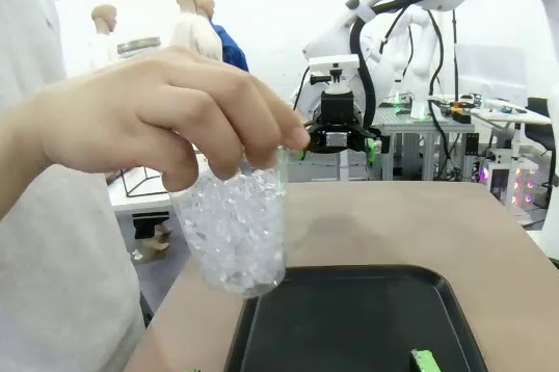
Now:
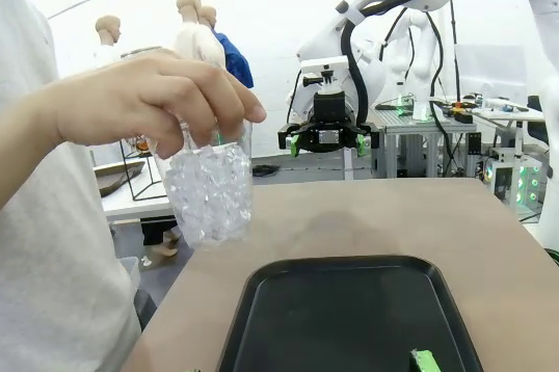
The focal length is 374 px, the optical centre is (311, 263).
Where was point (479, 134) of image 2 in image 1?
[477, 135]
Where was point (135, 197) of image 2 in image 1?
[129, 193]
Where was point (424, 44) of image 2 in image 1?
[425, 42]
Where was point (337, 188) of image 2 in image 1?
[339, 190]
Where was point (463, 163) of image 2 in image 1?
[459, 163]
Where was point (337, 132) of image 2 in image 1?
[345, 134]
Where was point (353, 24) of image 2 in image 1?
[363, 21]
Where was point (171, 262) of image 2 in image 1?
[163, 256]
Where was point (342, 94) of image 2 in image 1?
[350, 94]
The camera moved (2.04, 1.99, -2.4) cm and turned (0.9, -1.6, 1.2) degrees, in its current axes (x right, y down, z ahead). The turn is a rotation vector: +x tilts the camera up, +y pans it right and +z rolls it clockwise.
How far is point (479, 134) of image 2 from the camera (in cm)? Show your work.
In image 1: (477, 135)
Lens distortion: too large to triangulate
Estimated depth ≈ 219.0 cm
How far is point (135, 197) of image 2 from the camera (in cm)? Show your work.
In image 1: (129, 193)
Lens distortion: too large to triangulate
Estimated depth ≈ 88.0 cm
